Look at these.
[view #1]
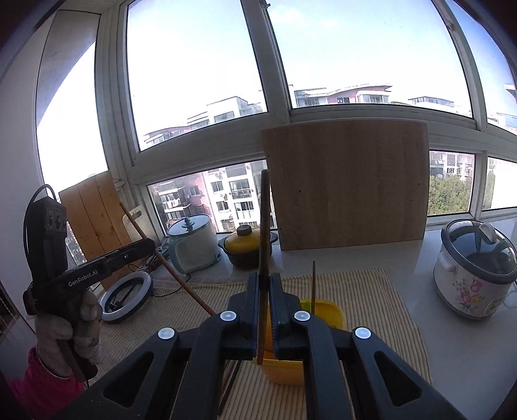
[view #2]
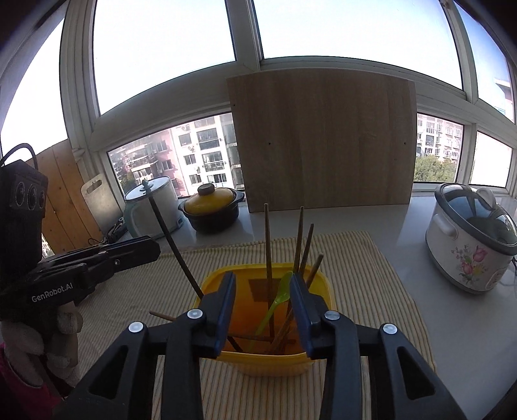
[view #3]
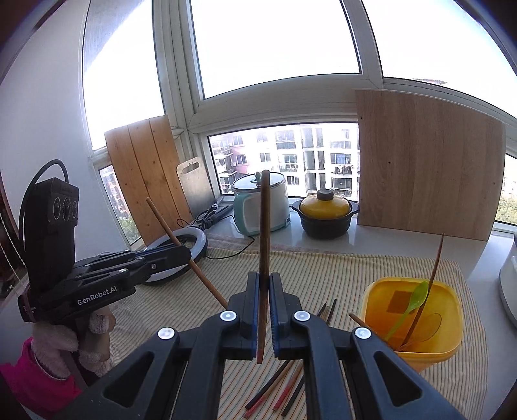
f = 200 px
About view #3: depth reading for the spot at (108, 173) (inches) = 18.6
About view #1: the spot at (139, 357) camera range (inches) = 2.0
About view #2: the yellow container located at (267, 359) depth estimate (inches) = 5.4
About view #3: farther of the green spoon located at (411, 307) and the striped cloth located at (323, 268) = striped cloth
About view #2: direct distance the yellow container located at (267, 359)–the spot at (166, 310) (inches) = 11.5
